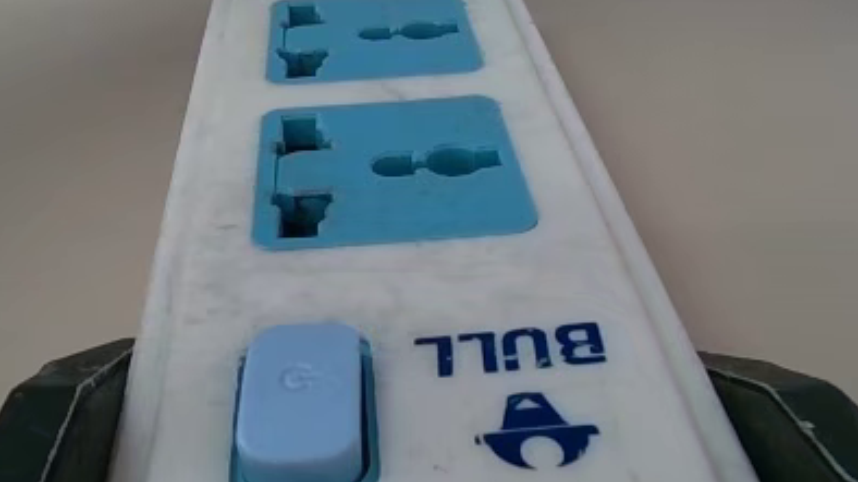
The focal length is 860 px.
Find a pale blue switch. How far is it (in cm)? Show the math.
Position in the image: (299, 443)
Endpoints: (238, 408), (360, 408)
Span in the image = 360 - 238 = 122 px
Actual span ≈ 1.0 cm
Depth = focal length * actual span / span in the image = 860 * 1.0 / 122 = 7.0 cm
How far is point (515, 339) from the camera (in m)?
0.082
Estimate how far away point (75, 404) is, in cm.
7.6
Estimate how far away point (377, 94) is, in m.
0.122
